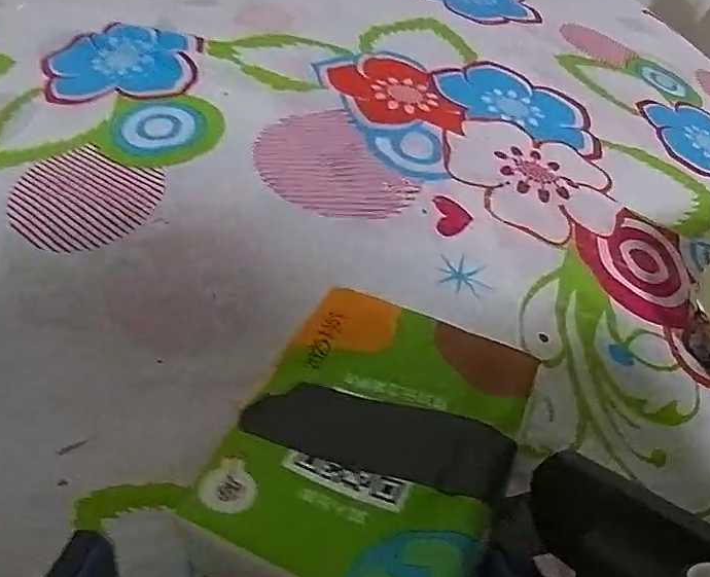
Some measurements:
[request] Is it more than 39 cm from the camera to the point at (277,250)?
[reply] No
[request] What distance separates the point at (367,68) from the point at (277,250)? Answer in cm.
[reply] 12.7 cm
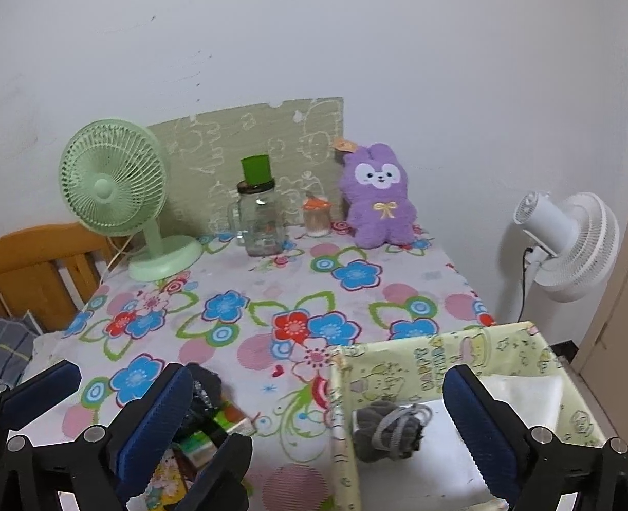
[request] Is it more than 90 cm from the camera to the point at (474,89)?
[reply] No
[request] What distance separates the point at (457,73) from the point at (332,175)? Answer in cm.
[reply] 38.2 cm
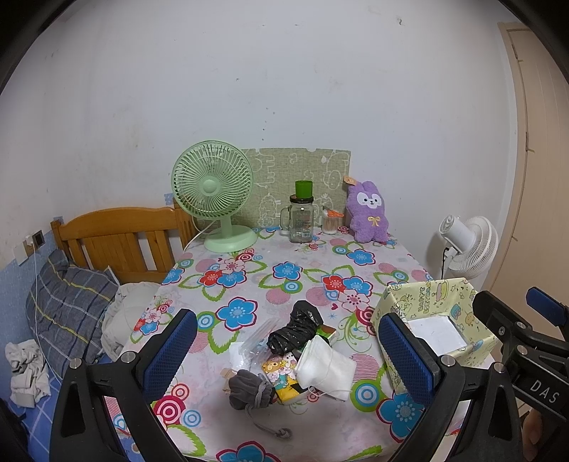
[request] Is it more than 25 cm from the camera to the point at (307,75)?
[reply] Yes
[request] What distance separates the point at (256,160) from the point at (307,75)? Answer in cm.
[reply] 35.1 cm
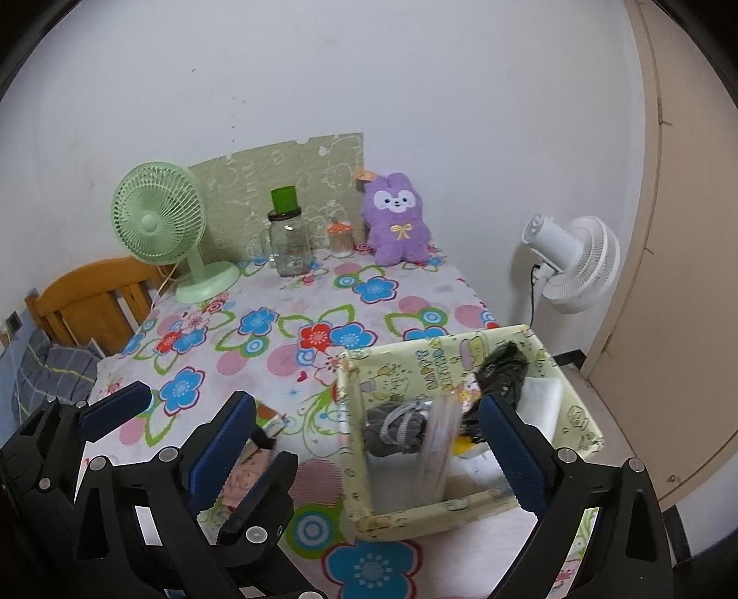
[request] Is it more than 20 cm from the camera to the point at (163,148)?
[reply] Yes
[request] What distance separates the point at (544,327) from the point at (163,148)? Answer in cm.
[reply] 144.0 cm
